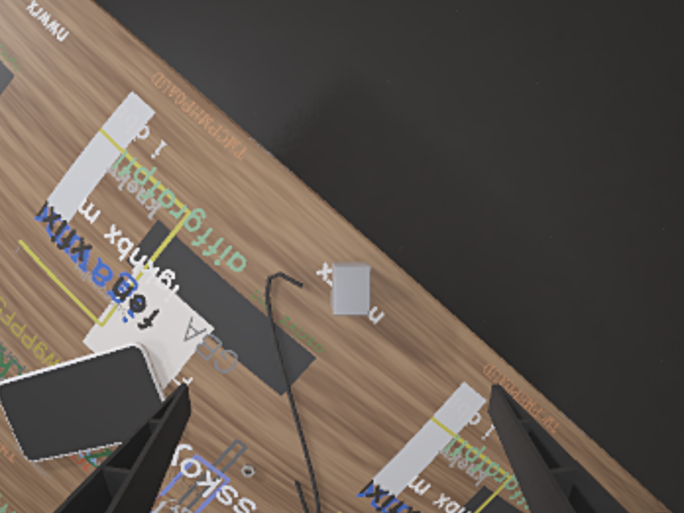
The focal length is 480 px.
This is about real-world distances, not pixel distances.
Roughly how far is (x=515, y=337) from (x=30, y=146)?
1088mm

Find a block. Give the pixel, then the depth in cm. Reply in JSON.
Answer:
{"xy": [350, 287], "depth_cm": 32.1}

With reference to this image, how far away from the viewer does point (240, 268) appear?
0.350 m

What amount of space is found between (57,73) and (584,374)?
1.289 m

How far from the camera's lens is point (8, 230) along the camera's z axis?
1.097 feet

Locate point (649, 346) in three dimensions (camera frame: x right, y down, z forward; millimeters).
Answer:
(870, 262, 1163)

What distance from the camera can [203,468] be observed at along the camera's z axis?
35.8 centimetres

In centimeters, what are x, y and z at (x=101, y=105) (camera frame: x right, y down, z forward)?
(-19.0, -11.7, 33.4)

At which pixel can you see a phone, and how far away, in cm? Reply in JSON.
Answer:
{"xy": [81, 401], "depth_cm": 33.9}

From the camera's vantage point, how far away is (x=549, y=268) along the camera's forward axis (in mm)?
1124

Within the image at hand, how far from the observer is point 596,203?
112.4 cm

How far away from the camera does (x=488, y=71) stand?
108.3 centimetres

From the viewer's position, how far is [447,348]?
0.366 m

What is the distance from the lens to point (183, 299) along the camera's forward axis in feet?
1.144

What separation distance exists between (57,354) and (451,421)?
32.5 cm
